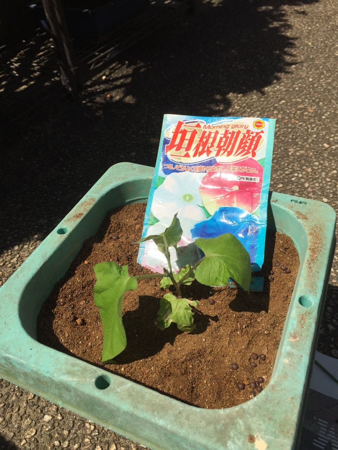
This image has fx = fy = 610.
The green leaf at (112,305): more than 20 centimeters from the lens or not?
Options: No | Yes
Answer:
Yes
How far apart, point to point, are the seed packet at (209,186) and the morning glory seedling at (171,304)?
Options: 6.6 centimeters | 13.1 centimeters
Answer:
13.1 centimeters
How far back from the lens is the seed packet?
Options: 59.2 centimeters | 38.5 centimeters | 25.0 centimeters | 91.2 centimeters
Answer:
59.2 centimeters
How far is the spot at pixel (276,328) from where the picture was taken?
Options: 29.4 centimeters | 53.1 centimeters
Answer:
53.1 centimeters
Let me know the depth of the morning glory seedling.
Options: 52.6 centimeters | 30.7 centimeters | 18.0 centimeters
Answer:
52.6 centimeters
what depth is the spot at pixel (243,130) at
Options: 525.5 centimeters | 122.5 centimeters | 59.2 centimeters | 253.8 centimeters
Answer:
59.2 centimeters
